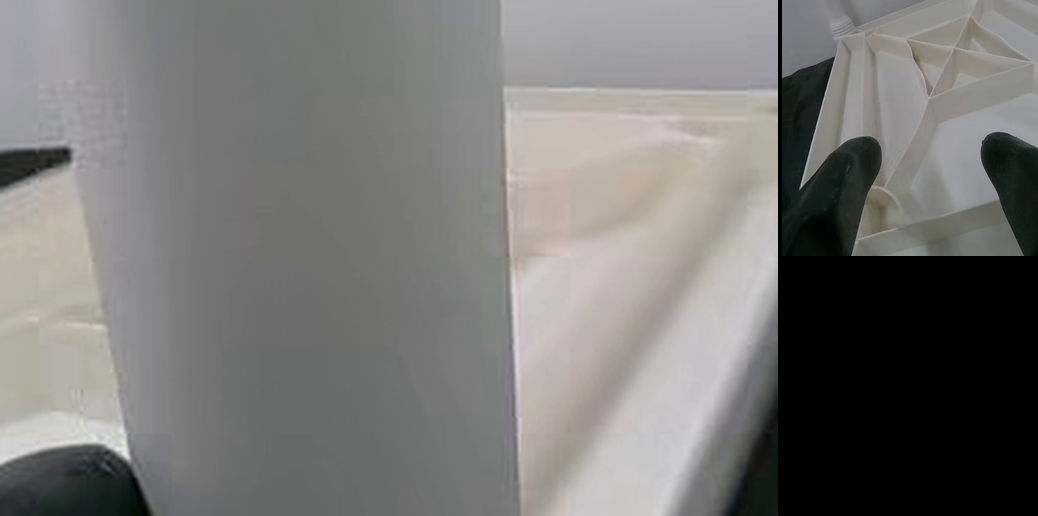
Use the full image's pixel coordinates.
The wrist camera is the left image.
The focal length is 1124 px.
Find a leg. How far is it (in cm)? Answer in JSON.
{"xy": [314, 279], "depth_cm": 7.7}
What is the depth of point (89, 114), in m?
0.080
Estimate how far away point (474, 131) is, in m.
0.081
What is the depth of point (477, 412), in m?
0.086
